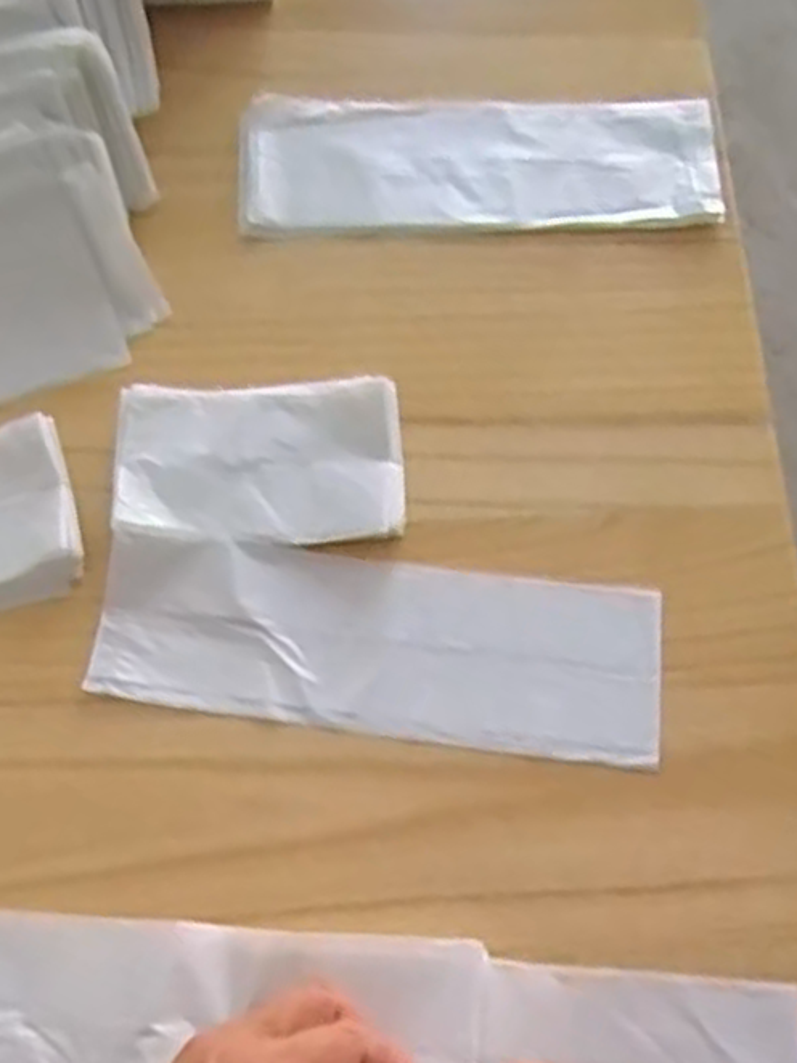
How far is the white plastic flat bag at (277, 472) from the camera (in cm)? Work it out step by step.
Opposite edges: (114, 468), (403, 459)
Actual span ≈ 13.7 cm
Span in the image = sqrt((403 - 114)^2 + (468 - 459)^2) = 289 px
Focal length ≈ 1130 px
Distance = focal length * actual span / span in the image = 1130 * 13.7 / 289 = 53.6 cm
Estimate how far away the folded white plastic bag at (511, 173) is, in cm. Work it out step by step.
Opposite edges: (239, 164), (719, 164)
Actual span ≈ 26.0 cm
Span in the image = 719 - 239 = 480 px
Distance = focal length * actual span / span in the image = 1130 * 26.0 / 480 = 61.2 cm
